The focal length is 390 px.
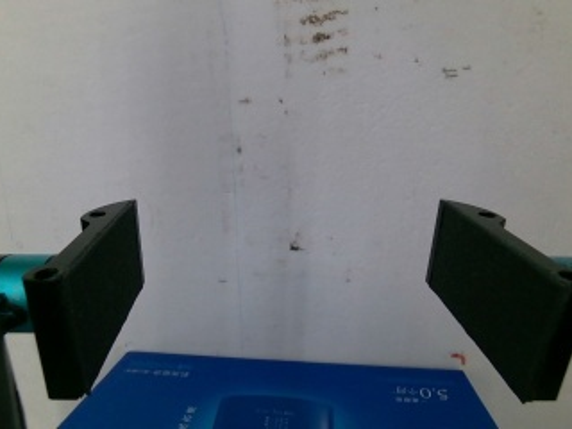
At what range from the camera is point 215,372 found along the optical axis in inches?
10.45

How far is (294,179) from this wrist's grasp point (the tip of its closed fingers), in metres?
0.149

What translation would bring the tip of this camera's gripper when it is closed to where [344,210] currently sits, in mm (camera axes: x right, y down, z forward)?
(38, -10, 147)

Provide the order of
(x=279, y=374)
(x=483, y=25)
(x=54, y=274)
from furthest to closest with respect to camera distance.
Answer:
(x=279, y=374) > (x=483, y=25) > (x=54, y=274)

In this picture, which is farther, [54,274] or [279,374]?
[279,374]

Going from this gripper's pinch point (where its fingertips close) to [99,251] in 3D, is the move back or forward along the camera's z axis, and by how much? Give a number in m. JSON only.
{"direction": "back", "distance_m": 0.036}

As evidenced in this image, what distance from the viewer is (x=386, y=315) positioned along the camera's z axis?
273 mm

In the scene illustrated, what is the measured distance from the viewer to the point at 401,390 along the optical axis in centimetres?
25.2

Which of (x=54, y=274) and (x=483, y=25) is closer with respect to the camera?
(x=54, y=274)

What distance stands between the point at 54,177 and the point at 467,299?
0.280 meters

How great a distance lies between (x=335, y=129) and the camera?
252 millimetres

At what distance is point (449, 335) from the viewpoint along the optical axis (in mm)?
274

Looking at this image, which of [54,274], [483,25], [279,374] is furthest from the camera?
[279,374]

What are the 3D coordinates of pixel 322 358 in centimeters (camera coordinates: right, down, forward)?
(2.6, 10.4, 28.3)

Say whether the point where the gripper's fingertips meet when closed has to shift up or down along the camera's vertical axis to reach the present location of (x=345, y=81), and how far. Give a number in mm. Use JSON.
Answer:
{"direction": "up", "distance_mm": 91}

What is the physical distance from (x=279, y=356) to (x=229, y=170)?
0.140m

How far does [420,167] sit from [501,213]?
58 mm

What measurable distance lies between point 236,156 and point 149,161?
0.204 ft

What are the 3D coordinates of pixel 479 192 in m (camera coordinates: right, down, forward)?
(0.121, -0.014, 0.254)

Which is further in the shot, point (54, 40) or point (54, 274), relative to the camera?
point (54, 40)

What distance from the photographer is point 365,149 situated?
0.829 feet

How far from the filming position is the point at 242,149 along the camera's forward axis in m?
0.257

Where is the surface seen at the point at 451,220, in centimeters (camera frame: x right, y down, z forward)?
(4.1, 0.2, 10.2)

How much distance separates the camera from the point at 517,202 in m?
0.254

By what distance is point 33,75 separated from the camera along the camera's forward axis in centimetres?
25.7

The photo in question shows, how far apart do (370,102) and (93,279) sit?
0.694 ft

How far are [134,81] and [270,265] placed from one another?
0.512ft
